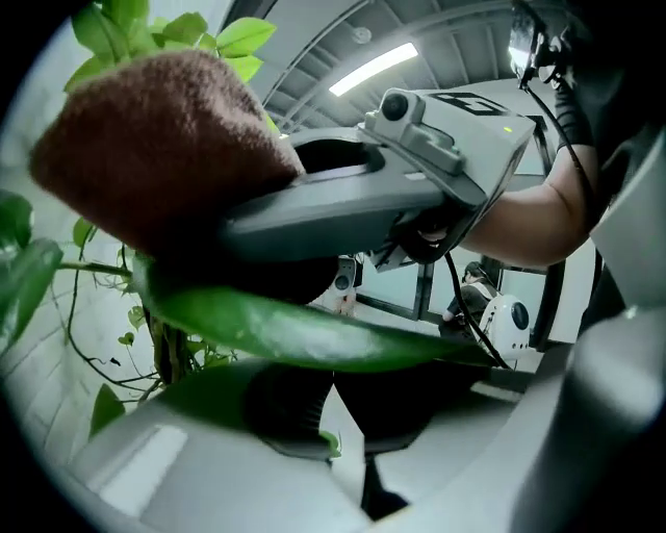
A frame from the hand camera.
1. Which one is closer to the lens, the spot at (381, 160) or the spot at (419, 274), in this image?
The spot at (381, 160) is nearer.
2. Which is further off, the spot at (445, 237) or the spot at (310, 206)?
The spot at (445, 237), by depth.
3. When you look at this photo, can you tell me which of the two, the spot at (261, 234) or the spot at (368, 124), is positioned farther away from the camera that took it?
the spot at (368, 124)
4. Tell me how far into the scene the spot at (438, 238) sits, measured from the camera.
Close to 10.2 cm.
